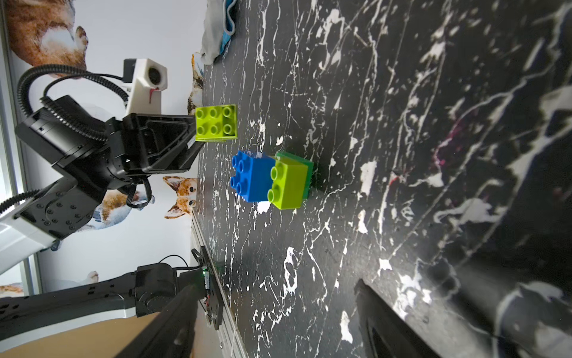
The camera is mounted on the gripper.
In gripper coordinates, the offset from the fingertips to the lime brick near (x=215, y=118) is 0.066 m left, 0.049 m up and 0.149 m forward.
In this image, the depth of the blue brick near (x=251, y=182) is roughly 0.144 m.
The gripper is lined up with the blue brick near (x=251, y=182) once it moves 0.020 m left and 0.023 m up.
